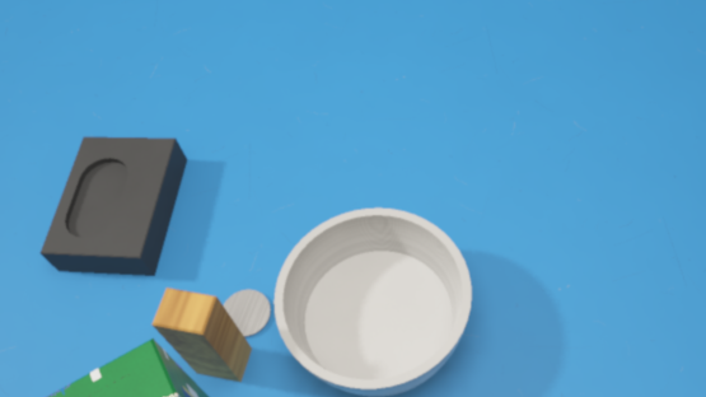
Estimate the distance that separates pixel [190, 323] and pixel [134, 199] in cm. 10.7 cm
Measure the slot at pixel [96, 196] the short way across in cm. 2.6 cm
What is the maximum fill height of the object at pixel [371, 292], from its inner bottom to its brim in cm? 2.5 cm
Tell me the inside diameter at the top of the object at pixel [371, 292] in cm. 7.6 cm
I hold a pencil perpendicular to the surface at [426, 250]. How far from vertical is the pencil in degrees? 78°
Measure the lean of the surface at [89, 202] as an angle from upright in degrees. 90°
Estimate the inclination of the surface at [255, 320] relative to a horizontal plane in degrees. 0°
